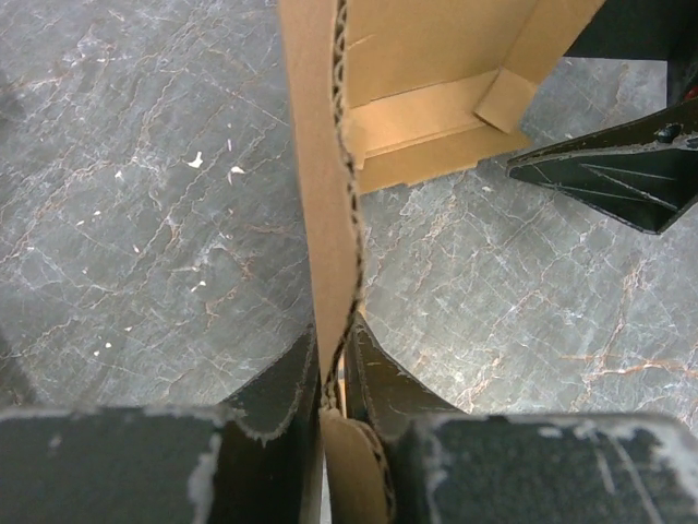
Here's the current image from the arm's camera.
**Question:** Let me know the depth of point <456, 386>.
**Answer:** 0.274 m

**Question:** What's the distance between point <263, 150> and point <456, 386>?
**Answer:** 0.184 m

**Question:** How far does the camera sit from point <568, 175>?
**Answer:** 0.234 m

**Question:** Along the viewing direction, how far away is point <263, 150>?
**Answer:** 0.292 m

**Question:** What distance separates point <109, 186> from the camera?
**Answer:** 0.276 m

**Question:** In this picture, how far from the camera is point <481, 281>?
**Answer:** 0.290 m

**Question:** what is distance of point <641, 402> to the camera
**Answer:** 0.285 m

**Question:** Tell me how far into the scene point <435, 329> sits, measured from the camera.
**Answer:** 0.280 m

